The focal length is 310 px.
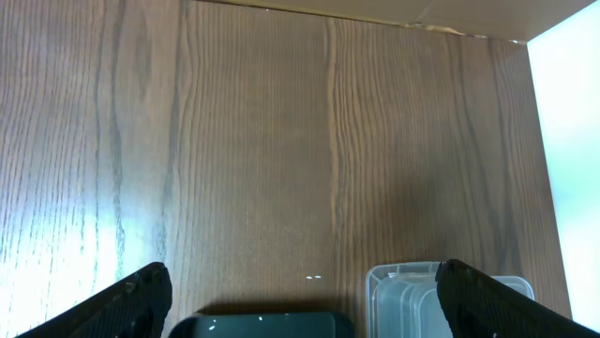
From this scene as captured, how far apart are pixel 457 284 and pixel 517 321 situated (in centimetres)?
2.2

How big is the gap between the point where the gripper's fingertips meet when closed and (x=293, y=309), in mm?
284

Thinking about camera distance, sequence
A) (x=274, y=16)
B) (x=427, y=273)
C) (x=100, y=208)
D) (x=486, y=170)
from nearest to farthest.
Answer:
1. (x=100, y=208)
2. (x=427, y=273)
3. (x=274, y=16)
4. (x=486, y=170)

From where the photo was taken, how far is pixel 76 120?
13.16 inches

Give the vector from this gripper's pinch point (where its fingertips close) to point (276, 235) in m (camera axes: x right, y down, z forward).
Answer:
(-0.030, 0.043, 0.265)

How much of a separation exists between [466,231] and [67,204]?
0.487 metres

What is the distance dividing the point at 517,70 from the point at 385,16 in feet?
0.801

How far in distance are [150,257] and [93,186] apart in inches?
3.89

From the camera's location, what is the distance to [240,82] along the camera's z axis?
384mm

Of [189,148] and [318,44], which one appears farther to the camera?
[318,44]

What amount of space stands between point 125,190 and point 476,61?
0.529 metres

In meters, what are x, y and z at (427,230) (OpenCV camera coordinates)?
(0.166, 0.081, 0.405)

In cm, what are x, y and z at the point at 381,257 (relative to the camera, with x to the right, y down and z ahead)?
(9.9, 11.1, 38.4)

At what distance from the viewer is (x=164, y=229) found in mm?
334

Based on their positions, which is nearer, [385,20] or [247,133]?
[247,133]

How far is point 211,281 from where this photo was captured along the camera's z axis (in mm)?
335

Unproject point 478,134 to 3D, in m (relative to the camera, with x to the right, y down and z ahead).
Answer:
(0.264, -0.053, 0.453)

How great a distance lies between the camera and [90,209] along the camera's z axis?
0.322 m

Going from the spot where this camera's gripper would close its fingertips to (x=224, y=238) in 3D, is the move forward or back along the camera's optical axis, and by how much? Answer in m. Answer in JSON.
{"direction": "forward", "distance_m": 0.252}

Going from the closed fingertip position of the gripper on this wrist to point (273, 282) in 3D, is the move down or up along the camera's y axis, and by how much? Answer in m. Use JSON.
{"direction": "down", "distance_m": 0.095}

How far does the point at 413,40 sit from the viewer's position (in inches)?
18.00

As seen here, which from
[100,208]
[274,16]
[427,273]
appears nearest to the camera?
[100,208]

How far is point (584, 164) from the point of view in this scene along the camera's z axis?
418mm

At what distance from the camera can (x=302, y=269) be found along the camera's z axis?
1.181 ft

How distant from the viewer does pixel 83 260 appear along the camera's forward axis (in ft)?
1.023

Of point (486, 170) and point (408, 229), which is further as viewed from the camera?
point (486, 170)

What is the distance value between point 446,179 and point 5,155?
0.525 meters
